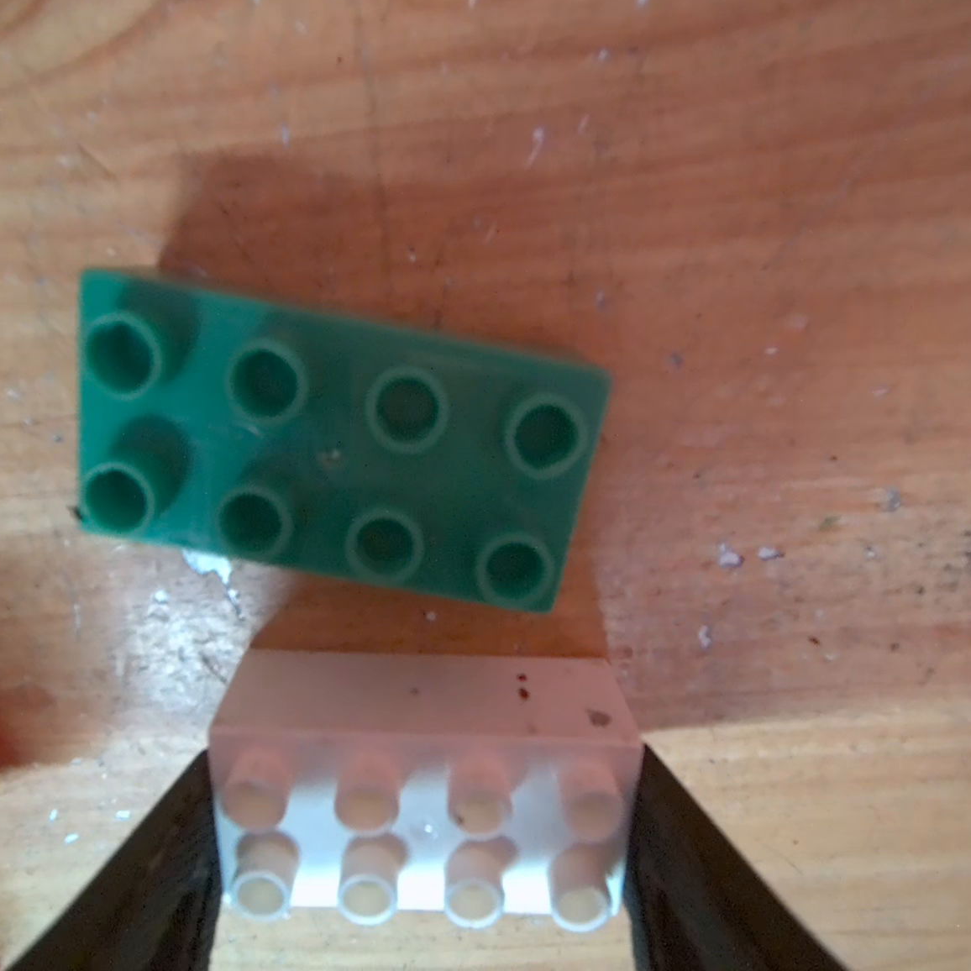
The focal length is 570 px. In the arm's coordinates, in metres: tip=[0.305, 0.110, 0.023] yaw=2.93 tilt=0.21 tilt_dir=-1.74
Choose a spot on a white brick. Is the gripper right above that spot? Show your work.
White brick: at (422, 705)
Going straight down, the gripper lands at: (431, 778)
Error right in the image ≈ -0.001 m
Error up in the image ≈ 0.015 m
Image right, in the arm's axes = (cos(yaw), sin(yaw)) = (cos(2.93), sin(2.93)) = (-0.978, 0.210)
Image up, in the arm's axes = (-sin(yaw), cos(yaw)) = (-0.210, -0.978)
Move = error right · image right + error up · image up = -0.001 · (-0.978, 0.210) + 0.015 · (-0.210, -0.978) = (-0.002, -0.015) m
Goal = tip + move = (0.305, 0.110) + (-0.002, -0.015) = (0.303, 0.095) m
Distance to move = √((-0.002)² + (-0.015)²) = 0.015 m
Lined up (within 0.02 m)? 0.015 < 0.02, so yes
